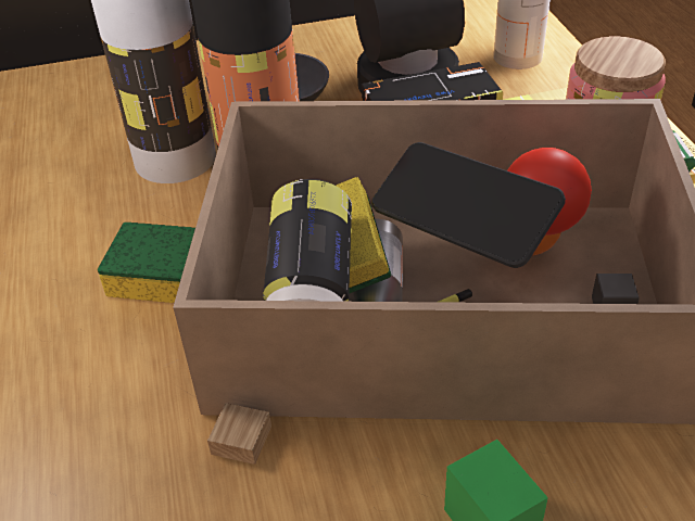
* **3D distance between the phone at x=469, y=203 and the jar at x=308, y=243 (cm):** 14
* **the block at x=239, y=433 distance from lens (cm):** 63
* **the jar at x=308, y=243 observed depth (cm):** 62
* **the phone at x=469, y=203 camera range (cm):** 68
